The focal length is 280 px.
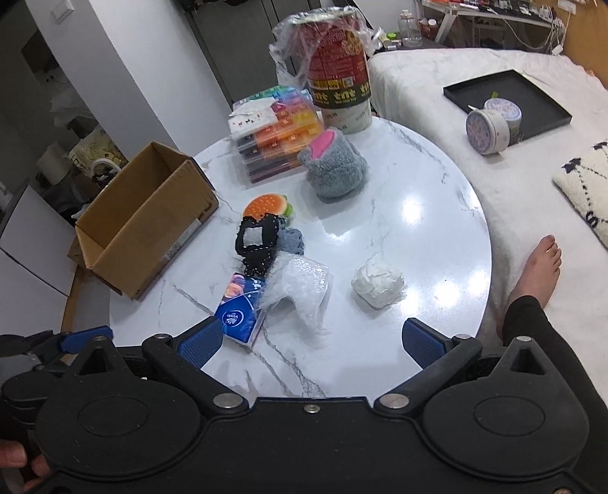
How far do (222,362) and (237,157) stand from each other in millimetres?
351

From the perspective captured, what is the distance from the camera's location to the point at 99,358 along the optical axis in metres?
0.07

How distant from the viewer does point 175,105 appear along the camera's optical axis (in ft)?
3.38

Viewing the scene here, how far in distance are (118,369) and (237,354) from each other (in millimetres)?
237

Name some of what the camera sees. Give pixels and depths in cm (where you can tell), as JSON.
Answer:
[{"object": "crumpled white wad", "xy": [378, 285], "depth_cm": 25.7}, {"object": "round tin", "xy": [490, 129], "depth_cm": 59.5}, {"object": "clear plastic bag", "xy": [300, 291]}, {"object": "soft toy burger", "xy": [266, 205], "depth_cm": 34.6}, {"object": "blue tissue pack", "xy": [239, 312], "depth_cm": 28.2}, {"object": "black tray", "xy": [511, 95], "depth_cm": 75.8}]

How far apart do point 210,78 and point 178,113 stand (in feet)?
2.19

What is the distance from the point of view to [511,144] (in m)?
0.67

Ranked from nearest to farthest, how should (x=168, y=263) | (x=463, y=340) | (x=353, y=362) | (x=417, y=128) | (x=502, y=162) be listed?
(x=463, y=340), (x=353, y=362), (x=168, y=263), (x=502, y=162), (x=417, y=128)

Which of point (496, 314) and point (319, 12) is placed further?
point (496, 314)

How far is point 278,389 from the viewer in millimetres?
252

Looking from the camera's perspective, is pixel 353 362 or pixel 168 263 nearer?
pixel 353 362

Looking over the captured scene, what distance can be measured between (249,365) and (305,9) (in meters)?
1.86

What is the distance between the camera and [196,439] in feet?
0.14

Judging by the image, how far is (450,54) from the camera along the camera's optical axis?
1018 mm

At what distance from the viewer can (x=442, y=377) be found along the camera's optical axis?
0.212 feet

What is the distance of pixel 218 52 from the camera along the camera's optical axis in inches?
56.45

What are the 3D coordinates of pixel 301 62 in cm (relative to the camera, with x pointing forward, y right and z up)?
(32.2, -1.3, 25.3)

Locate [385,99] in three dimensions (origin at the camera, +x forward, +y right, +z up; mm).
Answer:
(1053, 313, 640)
